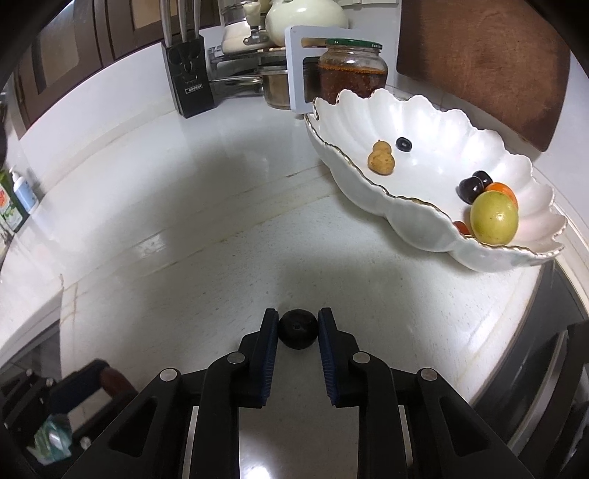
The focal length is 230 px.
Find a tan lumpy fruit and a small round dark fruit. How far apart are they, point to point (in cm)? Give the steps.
Tan lumpy fruit: at (381, 157), depth: about 19.7 cm
Small round dark fruit: at (297, 328), depth: about 11.4 cm
Gap in the image plane: about 15.6 cm
Depth gap = 19.7 - 11.4 = 8.3 cm
Total distance = sqrt(gap in the image plane^2 + depth gap^2) = sqrt(15.6^2 + 8.3^2) = 17.7 cm
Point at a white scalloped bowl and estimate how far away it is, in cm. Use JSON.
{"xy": [415, 228], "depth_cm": 11.5}
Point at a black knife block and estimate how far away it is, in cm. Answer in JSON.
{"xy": [188, 85], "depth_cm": 36.9}
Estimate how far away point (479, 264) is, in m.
0.11
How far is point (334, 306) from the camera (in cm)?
14.1
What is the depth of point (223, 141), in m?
0.30
